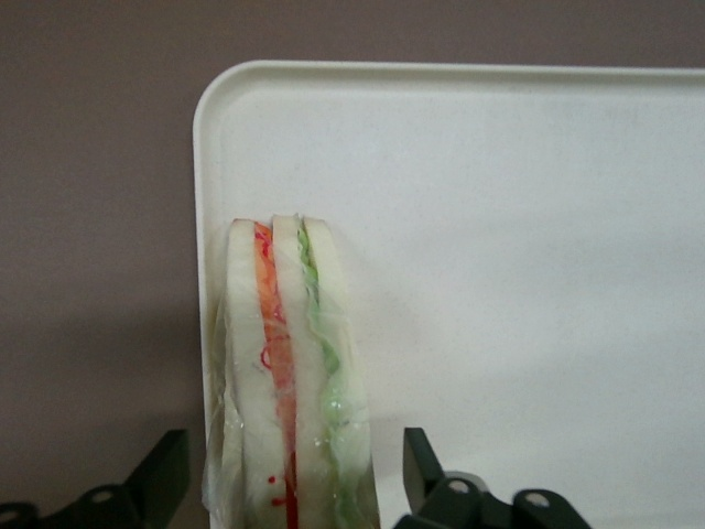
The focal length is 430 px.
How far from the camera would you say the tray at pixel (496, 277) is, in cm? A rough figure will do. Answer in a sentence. From the viewpoint of this photo, the tray at pixel (496, 277) is 24 cm away.
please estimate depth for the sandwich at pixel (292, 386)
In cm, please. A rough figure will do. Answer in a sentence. The sandwich at pixel (292, 386) has a depth from the camera of 15 cm.
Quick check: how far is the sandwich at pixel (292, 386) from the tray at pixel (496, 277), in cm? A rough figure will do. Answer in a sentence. The distance of the sandwich at pixel (292, 386) from the tray at pixel (496, 277) is about 14 cm.
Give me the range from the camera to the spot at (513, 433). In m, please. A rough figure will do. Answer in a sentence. The estimated depth of the spot at (513, 433) from the camera is 0.24 m.
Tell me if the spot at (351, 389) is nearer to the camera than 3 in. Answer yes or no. No.
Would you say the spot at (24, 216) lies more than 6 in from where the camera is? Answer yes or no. Yes.
